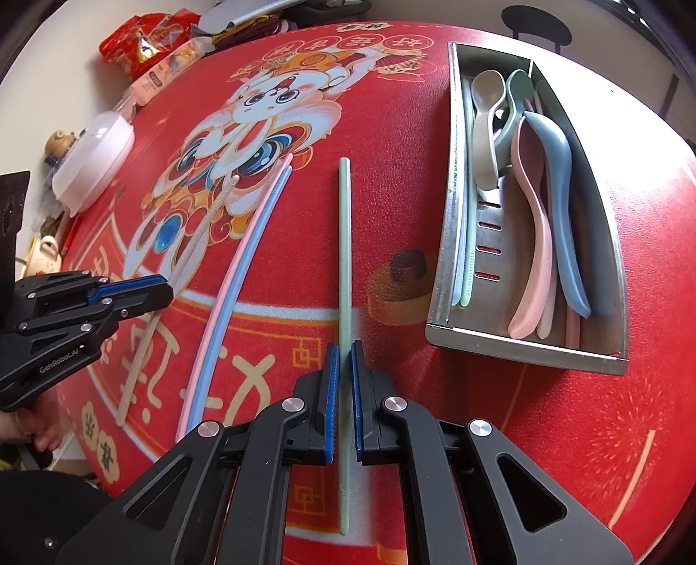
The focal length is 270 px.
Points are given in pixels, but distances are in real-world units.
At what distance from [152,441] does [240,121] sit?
1.054 ft

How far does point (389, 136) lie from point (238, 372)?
194mm

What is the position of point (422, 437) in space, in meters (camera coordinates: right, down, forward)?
(0.022, 0.041, 0.064)

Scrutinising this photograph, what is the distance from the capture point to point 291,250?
0.163 metres

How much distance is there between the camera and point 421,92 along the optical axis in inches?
7.64

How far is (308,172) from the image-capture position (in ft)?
0.603

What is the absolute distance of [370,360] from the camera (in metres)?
0.130

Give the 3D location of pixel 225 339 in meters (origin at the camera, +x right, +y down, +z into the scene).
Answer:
(-0.072, 0.031, 0.153)

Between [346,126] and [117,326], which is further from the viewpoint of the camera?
[346,126]

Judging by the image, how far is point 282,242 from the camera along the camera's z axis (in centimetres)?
16.7

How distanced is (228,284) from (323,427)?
0.391ft

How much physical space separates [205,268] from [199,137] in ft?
0.673

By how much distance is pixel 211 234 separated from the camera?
0.611ft

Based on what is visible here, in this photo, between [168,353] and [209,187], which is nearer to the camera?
[168,353]

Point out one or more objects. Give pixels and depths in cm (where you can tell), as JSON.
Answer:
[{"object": "steel utensil tray", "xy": [522, 343], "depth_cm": 7.9}, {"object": "white lidded container", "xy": [93, 161]}, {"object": "small teapot", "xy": [47, 252]}, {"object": "beige chopstick", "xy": [204, 225], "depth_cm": 19.2}, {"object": "pale green chopstick", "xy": [345, 244], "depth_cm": 15.3}, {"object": "blue chopstick", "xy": [239, 280], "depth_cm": 16.1}]

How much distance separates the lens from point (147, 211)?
0.230 m

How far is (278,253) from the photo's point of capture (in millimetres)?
165

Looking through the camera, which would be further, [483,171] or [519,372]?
[483,171]
